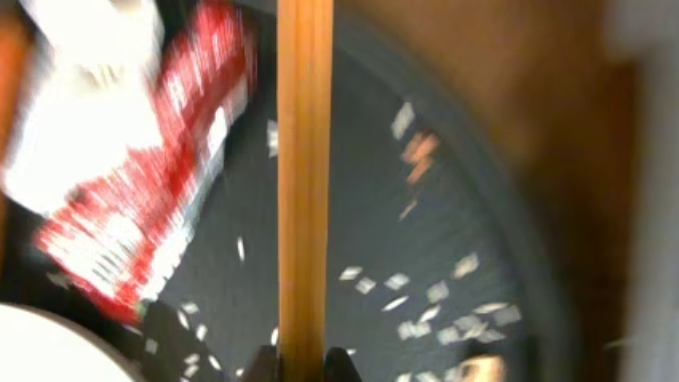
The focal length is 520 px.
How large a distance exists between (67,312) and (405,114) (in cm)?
17.2

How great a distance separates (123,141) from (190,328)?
8.6 cm

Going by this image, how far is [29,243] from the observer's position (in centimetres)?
22.1

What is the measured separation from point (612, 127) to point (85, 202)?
0.692 ft

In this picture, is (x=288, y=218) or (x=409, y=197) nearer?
(x=288, y=218)

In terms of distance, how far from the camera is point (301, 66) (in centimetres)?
7.4

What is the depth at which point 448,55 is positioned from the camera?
0.204m

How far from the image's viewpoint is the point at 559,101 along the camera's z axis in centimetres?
20.5

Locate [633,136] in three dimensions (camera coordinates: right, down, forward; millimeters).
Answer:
(110, -21, 205)

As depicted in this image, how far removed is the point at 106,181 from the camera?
20.5 centimetres

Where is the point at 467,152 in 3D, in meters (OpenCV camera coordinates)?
(0.048, -0.015, 0.202)

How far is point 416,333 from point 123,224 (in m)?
0.129

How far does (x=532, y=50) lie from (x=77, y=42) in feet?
0.565

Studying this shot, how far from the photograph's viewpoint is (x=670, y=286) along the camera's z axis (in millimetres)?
175

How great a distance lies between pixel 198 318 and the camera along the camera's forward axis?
8.75 inches

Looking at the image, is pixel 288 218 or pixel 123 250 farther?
pixel 123 250

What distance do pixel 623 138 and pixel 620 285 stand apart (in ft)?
0.188

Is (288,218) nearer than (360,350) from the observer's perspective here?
Yes

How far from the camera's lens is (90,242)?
21.2cm

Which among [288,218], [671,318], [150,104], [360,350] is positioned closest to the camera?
[288,218]

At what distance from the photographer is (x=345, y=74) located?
202 millimetres

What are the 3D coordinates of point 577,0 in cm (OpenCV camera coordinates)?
(8.8, -7.1, 20.0)

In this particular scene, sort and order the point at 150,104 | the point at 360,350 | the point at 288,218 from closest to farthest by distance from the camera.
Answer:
the point at 288,218 < the point at 150,104 < the point at 360,350
